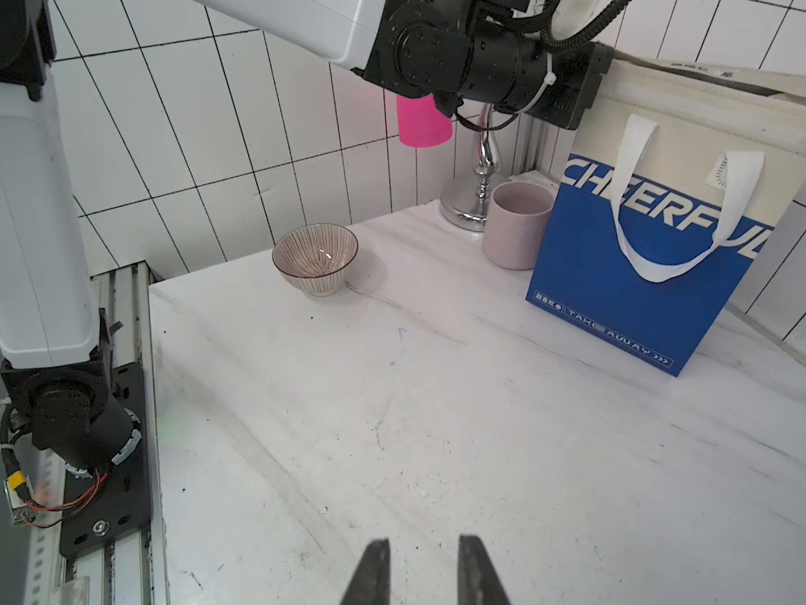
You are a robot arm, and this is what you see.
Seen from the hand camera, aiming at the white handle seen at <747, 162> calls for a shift up.
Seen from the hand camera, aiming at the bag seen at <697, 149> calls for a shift up.
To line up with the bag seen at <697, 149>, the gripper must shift right.
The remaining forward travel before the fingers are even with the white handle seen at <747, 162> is 317 mm.
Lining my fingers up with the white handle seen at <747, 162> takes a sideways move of 274 mm to the right.
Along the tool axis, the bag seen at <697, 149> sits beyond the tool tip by 351 mm.
